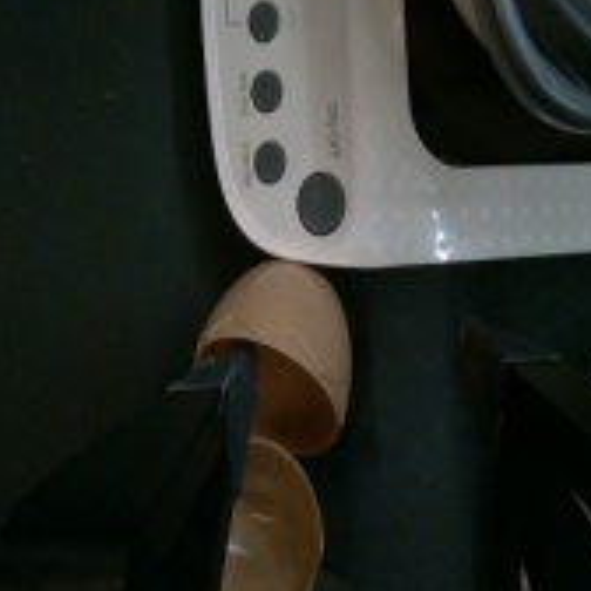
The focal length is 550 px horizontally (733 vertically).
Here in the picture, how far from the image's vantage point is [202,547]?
4.44 inches

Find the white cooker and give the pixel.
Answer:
(480,89)

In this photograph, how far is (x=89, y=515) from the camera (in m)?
0.077

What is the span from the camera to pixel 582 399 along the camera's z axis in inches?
3.77

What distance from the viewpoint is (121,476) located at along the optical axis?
0.281 ft

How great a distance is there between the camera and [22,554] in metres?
0.073

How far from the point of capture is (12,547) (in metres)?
0.074
